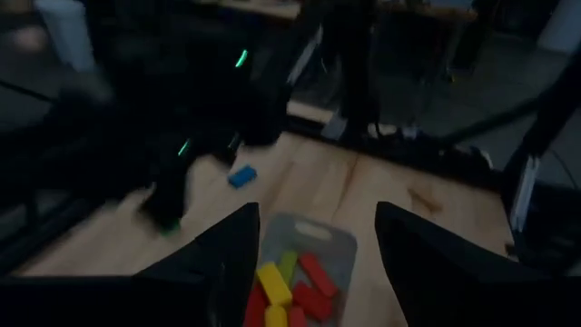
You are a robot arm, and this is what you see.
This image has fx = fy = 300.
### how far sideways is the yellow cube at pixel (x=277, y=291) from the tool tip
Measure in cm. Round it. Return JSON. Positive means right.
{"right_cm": -3}

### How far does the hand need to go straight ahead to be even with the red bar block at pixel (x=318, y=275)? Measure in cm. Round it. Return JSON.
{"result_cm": 26}

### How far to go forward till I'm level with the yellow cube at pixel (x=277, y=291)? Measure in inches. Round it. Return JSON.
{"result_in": 9}

